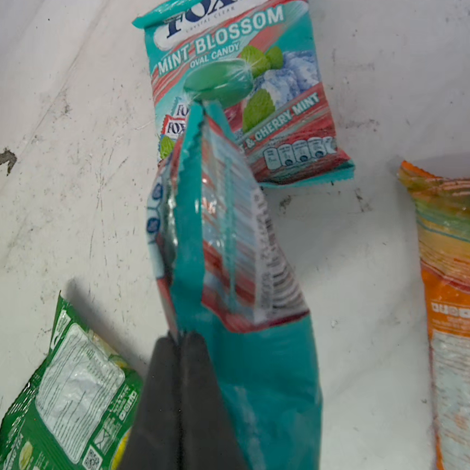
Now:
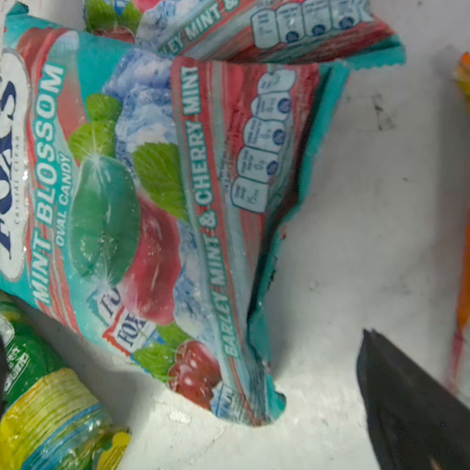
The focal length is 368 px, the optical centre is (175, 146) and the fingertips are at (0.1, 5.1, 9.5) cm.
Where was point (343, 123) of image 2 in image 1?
[338, 209]
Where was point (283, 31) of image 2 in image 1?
[283, 160]
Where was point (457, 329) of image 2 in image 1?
[429, 342]
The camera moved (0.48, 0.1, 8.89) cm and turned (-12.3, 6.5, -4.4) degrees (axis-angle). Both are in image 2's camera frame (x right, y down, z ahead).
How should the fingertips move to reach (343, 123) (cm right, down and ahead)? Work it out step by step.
In image 1: (338, 209)
Lens distortion: small
Without the rotation = (338, 209) rotated by (12.3, -6.5, 4.4) degrees = (286, 138)
Disparity in x = 286 - 343 = -57 px
Pixels from centre = 286 - 175 = 111 px
Depth = (focal length × move right - pixels from centre × move ahead) / disparity = (368 × 0.48 - 111 × 8.89) / (-57) = (176.64 - 986.79) / (-57) = -810.15 / (-57) = 14.2 cm
Right of the camera = (x - centre x) × depth / focal length = (343 - 175) × 14.2 / 368 = 6.5 cm
Down from the camera = (y - centre y) × depth / focal length = (123 - 146) × 14.2 / 368 = -0.9 cm
Offset = (right, down, depth) - fingertips = (6.5, -0.9, 14.2) - (0.1, 5.1, 9.5) = (6.4, -6.0, 4.7) cm
Would closing now pinch that exact spot? no
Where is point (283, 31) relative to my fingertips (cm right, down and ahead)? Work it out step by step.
In image 1: (283, 160)
Lens distortion: small, but non-square pixels can throw off triangulation
Depth ≈ 12.5 cm
Right of the camera ≈ 3.7 cm
Down from the camera ≈ -3.6 cm
Offset = (right, down, depth) - fingertips = (3.7, -3.6, 12.5) - (0.1, 5.1, 9.5) = (3.6, -8.7, 3.0) cm
Would closing now pinch that exact spot? no
